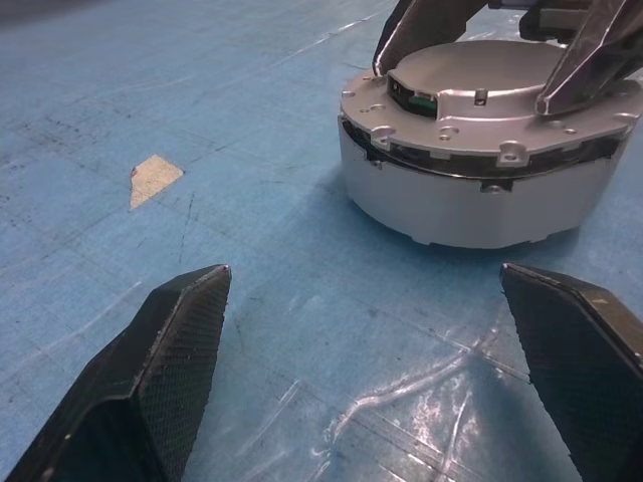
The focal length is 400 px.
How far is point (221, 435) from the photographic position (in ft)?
0.314

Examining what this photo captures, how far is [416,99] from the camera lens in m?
0.118

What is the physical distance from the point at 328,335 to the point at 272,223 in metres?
0.052

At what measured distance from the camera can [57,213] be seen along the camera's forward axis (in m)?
0.158

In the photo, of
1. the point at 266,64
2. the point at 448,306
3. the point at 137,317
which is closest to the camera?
the point at 137,317

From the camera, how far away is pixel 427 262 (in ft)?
0.434

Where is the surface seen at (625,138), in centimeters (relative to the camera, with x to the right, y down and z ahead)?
(8.0, -2.8, 10.3)

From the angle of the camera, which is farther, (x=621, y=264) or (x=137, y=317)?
(x=621, y=264)

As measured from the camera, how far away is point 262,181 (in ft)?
0.548

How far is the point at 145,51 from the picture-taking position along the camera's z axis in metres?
0.279

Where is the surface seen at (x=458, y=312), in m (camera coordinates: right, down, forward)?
(0.041, 0.021, 0.118)

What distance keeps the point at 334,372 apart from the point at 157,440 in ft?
0.176

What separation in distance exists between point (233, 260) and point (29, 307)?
0.066m

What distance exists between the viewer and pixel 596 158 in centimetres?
10.4

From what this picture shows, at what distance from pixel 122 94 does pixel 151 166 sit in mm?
85

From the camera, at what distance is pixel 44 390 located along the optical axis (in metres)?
0.106

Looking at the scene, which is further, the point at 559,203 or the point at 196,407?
the point at 559,203

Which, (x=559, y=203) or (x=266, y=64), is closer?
(x=559, y=203)

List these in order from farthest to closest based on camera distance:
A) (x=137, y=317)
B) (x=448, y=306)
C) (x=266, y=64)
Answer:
(x=266, y=64) → (x=448, y=306) → (x=137, y=317)

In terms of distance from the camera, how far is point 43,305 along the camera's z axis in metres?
0.126

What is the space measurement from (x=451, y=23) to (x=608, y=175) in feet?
0.274

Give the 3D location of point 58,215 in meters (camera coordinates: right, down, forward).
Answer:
(-0.105, -0.011, 0.157)

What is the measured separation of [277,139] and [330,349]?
0.378 ft
